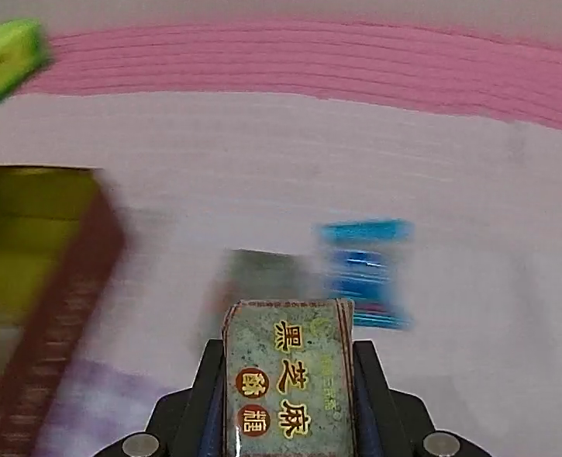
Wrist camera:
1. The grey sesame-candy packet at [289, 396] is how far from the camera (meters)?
0.097 meters
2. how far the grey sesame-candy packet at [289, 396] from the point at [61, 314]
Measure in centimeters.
15.5 centimeters
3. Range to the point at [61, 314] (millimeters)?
209 millimeters
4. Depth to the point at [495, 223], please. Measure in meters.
0.251 meters
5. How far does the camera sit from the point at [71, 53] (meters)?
0.500 meters
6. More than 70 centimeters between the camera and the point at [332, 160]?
no
